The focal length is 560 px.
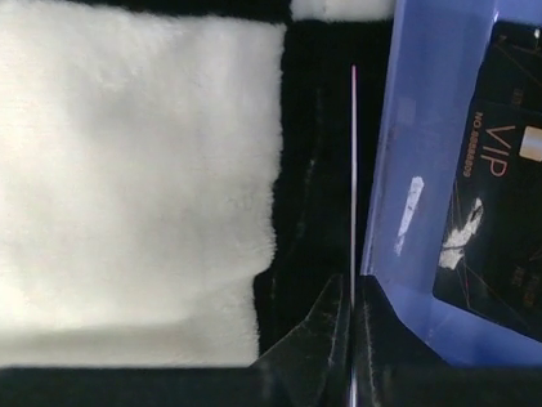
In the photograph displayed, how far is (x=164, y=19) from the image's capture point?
0.383ft

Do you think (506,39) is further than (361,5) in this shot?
Yes

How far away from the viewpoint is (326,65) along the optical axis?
13.8cm

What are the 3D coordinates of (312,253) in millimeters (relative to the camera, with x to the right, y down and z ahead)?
(13, 15, 166)

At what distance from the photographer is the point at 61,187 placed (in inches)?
4.87

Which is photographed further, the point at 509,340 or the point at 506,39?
the point at 509,340

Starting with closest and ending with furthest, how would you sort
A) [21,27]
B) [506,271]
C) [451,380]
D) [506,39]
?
1. [451,380]
2. [21,27]
3. [506,39]
4. [506,271]

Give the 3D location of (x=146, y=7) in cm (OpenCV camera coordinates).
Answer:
(-2.4, -3.8, 11.4)

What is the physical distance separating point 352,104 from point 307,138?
0.050 feet

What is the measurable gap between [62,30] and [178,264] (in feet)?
0.202

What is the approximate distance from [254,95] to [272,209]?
32 millimetres

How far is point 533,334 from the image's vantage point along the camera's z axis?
0.201m

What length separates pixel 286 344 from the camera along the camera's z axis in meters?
0.094

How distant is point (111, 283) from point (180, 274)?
0.055ft

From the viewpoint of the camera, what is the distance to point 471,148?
0.198 metres

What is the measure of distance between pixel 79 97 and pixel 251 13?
0.131 feet

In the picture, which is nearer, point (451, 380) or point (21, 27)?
point (451, 380)

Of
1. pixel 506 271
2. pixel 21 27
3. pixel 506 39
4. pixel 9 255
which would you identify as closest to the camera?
pixel 21 27

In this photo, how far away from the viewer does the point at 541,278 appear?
19.3 centimetres

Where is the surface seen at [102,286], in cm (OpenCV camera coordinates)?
(-3.9, 2.0, 14.0)

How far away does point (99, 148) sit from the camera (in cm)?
12.3

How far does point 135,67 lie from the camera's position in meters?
0.118
